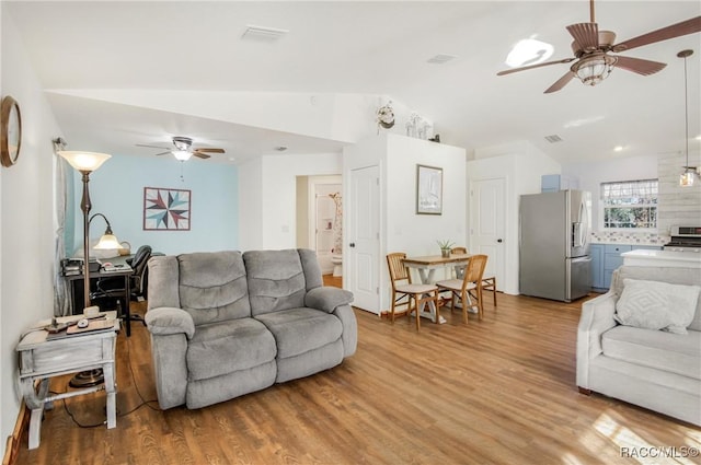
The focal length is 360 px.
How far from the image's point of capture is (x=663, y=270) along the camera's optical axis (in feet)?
9.34

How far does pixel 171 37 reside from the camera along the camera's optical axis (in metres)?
2.57

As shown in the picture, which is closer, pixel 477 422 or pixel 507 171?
pixel 477 422

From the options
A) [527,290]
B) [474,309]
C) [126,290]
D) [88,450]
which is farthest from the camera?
[527,290]

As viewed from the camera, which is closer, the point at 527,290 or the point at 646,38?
the point at 646,38

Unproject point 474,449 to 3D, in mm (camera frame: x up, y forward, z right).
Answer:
(-1218, 2000, 698)

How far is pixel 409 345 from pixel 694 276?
2.38 m

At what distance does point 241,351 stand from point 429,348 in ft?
6.35

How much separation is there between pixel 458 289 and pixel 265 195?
11.9 ft

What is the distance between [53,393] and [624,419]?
4.00 meters

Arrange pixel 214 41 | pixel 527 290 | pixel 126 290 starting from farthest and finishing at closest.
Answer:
pixel 527 290 > pixel 126 290 > pixel 214 41

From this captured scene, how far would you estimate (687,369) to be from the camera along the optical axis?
7.25ft

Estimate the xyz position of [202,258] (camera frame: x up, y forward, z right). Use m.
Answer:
(-0.22, 3.01, -1.25)

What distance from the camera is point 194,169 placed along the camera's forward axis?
6949mm

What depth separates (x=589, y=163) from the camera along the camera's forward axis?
6.90 m

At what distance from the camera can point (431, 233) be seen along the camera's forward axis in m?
5.38

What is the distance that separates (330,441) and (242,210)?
5.65 meters

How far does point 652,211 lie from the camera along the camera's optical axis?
6.25 m

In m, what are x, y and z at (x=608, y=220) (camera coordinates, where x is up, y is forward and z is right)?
(0.23, 6.75, 4.89)

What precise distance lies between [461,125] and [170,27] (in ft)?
15.5

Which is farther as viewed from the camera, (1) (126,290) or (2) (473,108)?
(2) (473,108)

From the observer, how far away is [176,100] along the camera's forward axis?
12.3 feet

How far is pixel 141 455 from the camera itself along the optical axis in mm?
1968
